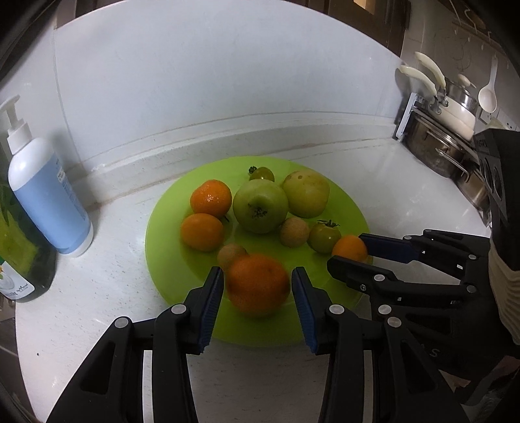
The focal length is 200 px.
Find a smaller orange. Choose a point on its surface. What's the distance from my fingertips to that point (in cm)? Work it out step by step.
Where the fingertips would meet: at (257, 273), depth: about 13.1 cm
Smaller orange: at (201, 229), depth: about 15.9 cm
Forward = object depth - fingertip depth = 15.9 - 13.1 = 2.8 cm
Right of the fingertips: about -4.6 cm
Down from the fingertips: about -2.8 cm
Total distance = sqrt(forward^2 + right^2 + down^2) = sqrt(2.8^2 + (-4.6)^2 + (-2.8)^2) = 6.1 cm
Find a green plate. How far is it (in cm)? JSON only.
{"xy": [177, 269], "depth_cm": 15.0}
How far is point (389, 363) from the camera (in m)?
0.044
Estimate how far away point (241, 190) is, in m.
0.169
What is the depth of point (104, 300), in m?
0.133
